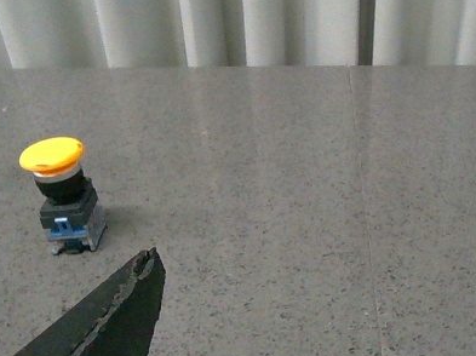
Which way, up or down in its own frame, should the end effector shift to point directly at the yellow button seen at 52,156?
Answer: Down
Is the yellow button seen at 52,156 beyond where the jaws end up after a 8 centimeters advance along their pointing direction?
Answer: Yes
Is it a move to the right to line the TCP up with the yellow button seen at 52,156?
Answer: No
